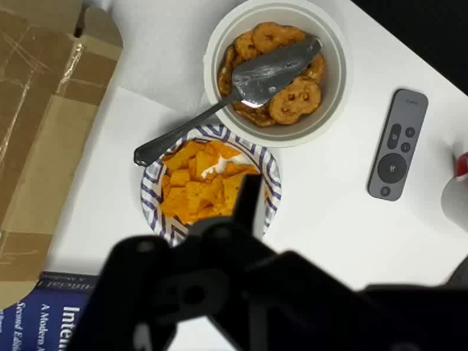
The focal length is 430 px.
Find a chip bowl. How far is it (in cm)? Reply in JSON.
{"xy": [272, 186], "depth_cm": 51.6}
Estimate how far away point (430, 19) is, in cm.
139.0
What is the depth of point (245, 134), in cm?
47.7
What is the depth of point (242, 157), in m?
0.508
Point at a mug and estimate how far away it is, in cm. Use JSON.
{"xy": [466, 201], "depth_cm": 53.6}
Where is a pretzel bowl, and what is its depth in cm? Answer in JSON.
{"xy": [342, 81], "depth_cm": 49.4}
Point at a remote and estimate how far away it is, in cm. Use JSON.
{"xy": [398, 145], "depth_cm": 55.4}
